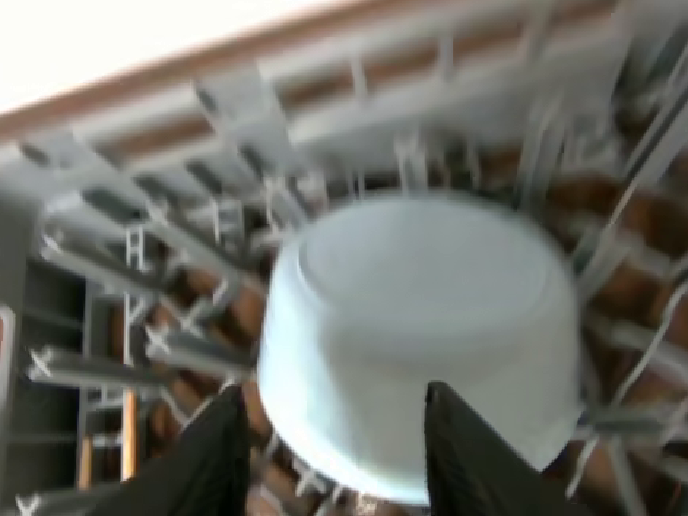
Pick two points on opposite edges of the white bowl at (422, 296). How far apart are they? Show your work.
Actual size ~ 9.8 cm
Edge pixels: (261, 353), (578, 345)
Size in the image = sqrt((578 - 261)**2 + (353 - 345)**2) = 317 px
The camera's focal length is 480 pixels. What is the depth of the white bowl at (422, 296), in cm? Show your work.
Distance from the camera = focal length * actual size / size in the image = 480 * 9.8 / 317 = 14.8 cm
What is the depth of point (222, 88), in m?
0.213
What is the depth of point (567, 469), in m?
0.195
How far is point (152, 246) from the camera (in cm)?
29.2
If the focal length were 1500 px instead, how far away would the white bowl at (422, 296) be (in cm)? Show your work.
Distance from the camera = focal length * actual size / size in the image = 1500 * 9.8 / 317 = 46.4 cm
